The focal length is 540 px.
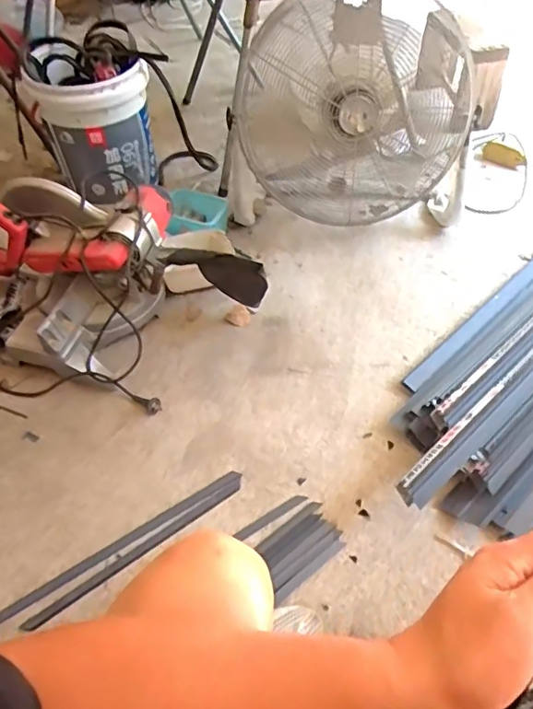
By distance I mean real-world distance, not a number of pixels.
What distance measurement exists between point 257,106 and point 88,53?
50.3cm

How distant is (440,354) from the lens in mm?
1172

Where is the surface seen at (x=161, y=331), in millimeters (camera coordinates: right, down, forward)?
(-244, -55, 1255)

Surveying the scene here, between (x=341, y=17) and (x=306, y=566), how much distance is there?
4.131ft

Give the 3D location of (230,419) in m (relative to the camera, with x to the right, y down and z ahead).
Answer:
(-0.075, 0.133, 1.105)

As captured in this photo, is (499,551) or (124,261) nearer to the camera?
(499,551)

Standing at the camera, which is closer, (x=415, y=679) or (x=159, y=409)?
(x=415, y=679)

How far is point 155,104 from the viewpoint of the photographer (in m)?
1.641

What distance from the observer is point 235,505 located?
3.262 feet

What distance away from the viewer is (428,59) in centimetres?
191.3

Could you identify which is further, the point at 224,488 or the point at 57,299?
the point at 57,299

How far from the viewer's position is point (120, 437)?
1089 millimetres

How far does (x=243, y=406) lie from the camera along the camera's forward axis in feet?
3.654

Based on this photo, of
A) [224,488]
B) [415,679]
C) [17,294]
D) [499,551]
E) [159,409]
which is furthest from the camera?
[17,294]

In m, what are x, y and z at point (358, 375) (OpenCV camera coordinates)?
(0.200, 0.045, 1.176)

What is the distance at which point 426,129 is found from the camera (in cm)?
171.1

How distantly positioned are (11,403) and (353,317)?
0.788 m

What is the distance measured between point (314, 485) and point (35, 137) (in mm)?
1324

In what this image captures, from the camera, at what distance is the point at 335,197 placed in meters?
1.452

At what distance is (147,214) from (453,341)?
2.321 ft

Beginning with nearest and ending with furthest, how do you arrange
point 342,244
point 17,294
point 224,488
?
1. point 224,488
2. point 17,294
3. point 342,244

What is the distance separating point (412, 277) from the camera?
1.366m

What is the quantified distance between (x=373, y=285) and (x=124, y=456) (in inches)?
28.22
